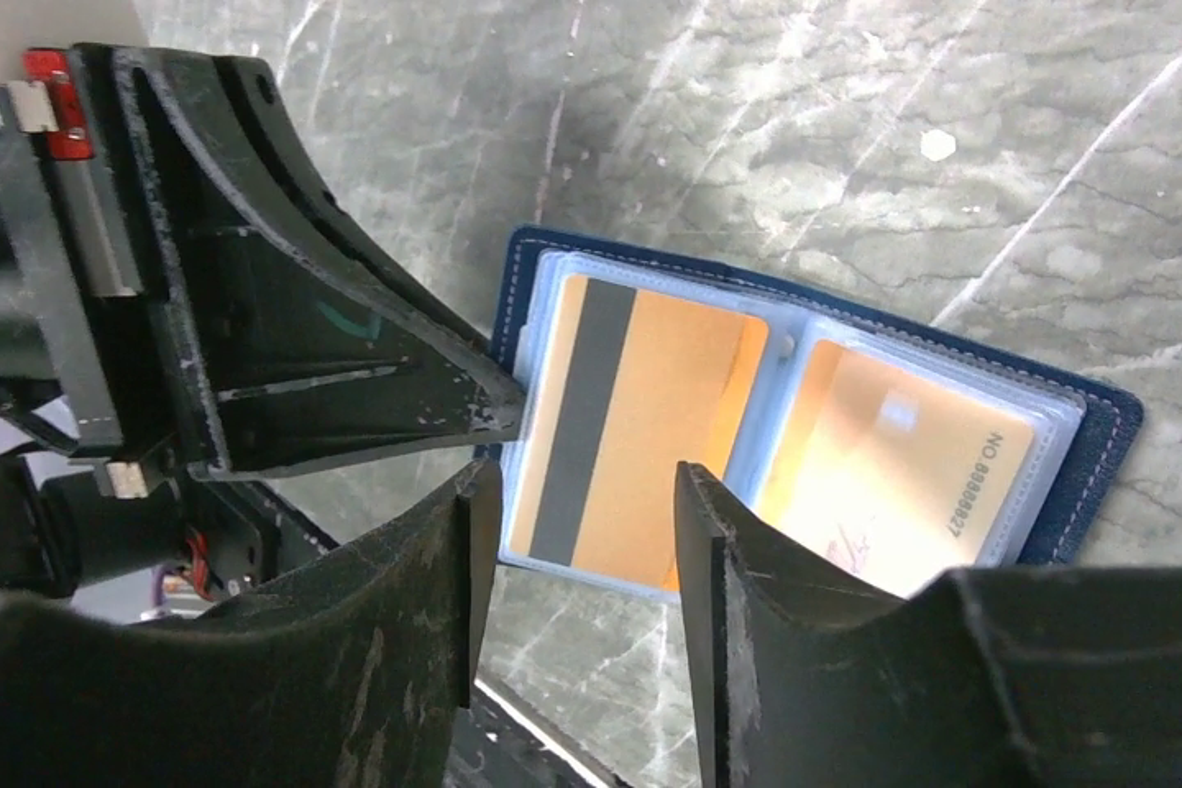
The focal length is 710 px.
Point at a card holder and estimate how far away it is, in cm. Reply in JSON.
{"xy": [921, 450], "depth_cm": 16.3}
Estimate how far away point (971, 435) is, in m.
0.155
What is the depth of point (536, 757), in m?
0.277
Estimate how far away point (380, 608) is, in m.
0.078
